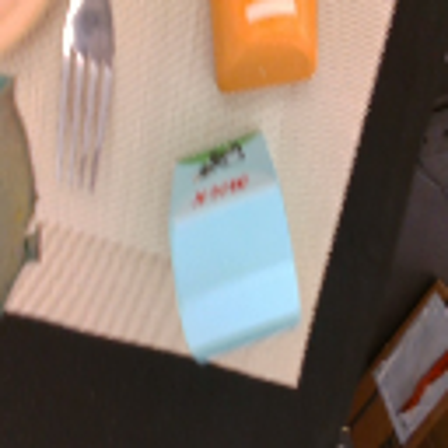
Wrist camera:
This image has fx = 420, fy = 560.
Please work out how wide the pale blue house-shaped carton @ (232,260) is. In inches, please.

I'd say 2.1 in.

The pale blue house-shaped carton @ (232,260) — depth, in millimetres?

Roughly 197 mm.

